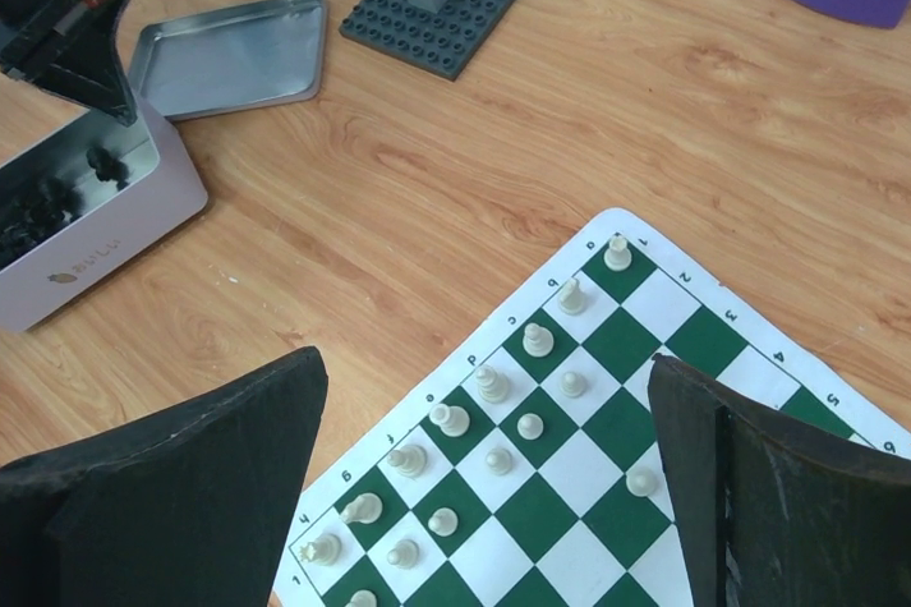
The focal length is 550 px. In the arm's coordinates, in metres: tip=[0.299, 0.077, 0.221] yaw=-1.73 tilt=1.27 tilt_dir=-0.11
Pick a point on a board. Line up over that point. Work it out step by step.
Board: pixel (558, 542)
Where the gripper would land: (547, 452)
Offset right in the image: about 0.005 m
Offset up in the image: about -0.051 m
Image right, in the arm's axes = (cos(yaw), sin(yaw)) = (cos(-1.73), sin(-1.73)) = (-0.159, -0.987)
Image up, in the arm's axes = (-sin(yaw), cos(yaw)) = (0.987, -0.159)
Move = offset right * image right + offset up * image up = 0.005 * (-0.159, -0.987) + (-0.051) * (0.987, -0.159) = (-0.051, 0.003) m
New position = tip + move = (0.299, 0.077) + (-0.051, 0.003) = (0.248, 0.080) m
Distance to move = sqrt((-0.051)^2 + 0.003^2) = 0.051 m
Lined up before the move (within 0.02 m)? 0.051 >= 0.02, so no
